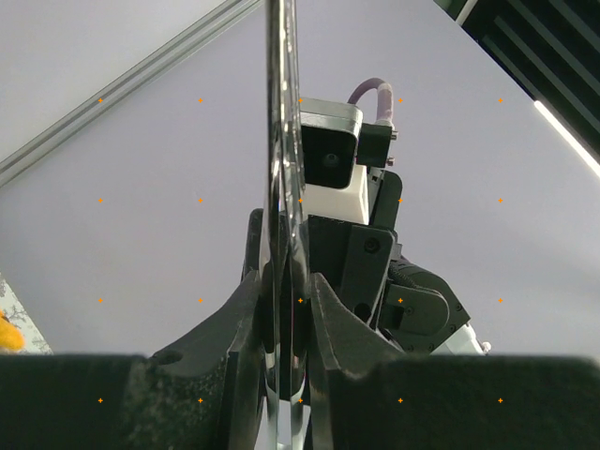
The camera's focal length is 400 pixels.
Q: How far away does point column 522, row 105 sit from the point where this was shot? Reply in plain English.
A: From the viewpoint of this photo, point column 522, row 105 is 0.780 m away.
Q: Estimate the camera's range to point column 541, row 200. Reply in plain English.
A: From the viewpoint of this photo, point column 541, row 200 is 0.750 m away.
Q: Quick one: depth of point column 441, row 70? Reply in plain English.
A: The camera is separated from point column 441, row 70 by 0.791 m.
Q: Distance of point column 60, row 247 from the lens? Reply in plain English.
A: The z-distance from the camera to point column 60, row 247 is 0.736 m.
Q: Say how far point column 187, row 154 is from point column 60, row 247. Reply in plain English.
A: In the real scene, point column 187, row 154 and point column 60, row 247 are separated by 0.292 m, point to point.
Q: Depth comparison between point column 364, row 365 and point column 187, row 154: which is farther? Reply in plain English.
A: Out of point column 364, row 365 and point column 187, row 154, the one further from the camera is point column 187, row 154.
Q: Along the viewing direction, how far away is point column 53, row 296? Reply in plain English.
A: Relative to the camera, point column 53, row 296 sits at a depth of 0.719 m.
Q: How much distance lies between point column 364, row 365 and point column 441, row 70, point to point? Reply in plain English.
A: Going straight from point column 364, row 365 to point column 441, row 70 covers 0.834 m.
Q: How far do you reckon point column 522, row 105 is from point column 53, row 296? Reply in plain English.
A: Point column 522, row 105 and point column 53, row 296 sit about 0.950 m from each other.
